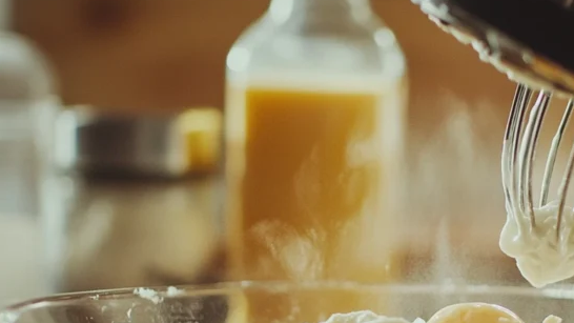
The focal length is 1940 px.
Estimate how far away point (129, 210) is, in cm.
93.8
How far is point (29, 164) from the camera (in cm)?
97.4
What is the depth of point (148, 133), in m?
0.919
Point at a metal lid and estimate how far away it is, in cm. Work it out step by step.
Location: (138, 144)
Opposite edges: (56, 144), (217, 144)
Apparent span = 217 - 56 = 161 px
Real span ~ 7.7 cm
Distance from the camera = focal length * real span / apparent span = 1940 * 7.7 / 161 = 92.8 cm
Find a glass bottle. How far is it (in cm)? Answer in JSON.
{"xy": [315, 134], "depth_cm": 86.2}
